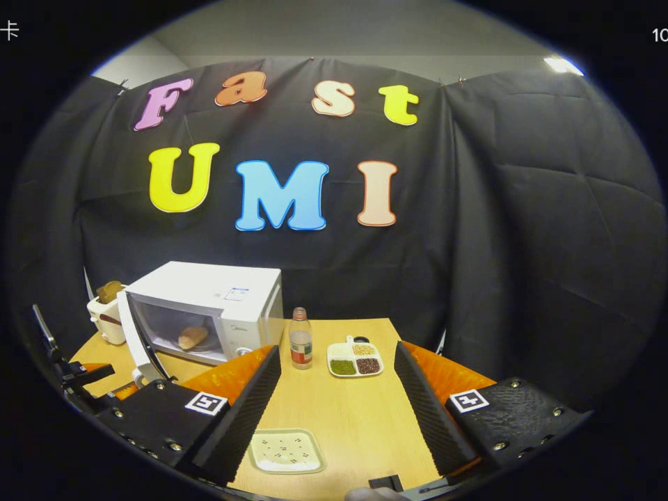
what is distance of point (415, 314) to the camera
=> ~1002 mm.
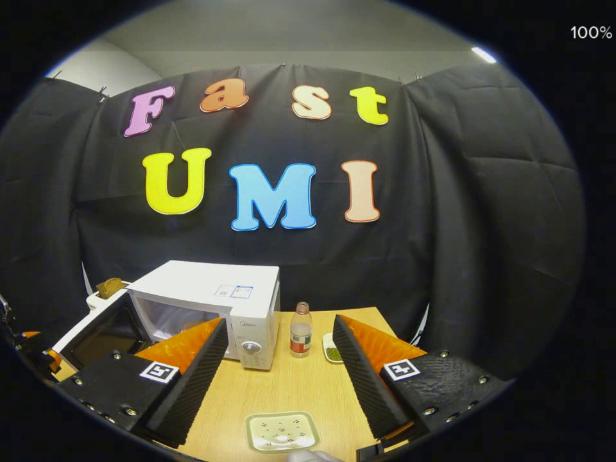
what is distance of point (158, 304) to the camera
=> ~434 mm.
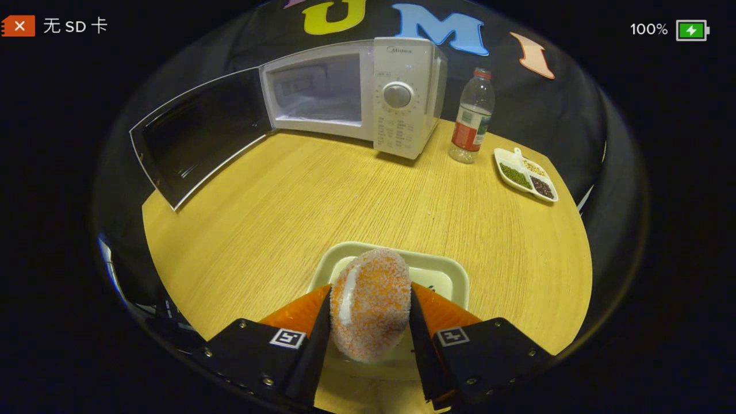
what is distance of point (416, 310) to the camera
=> ~99 mm.
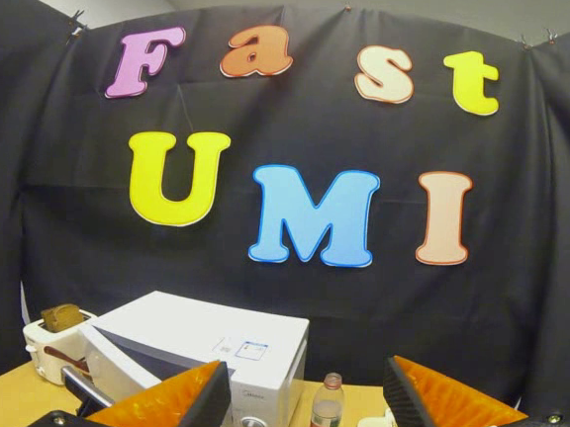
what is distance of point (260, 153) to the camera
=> ~936 mm.
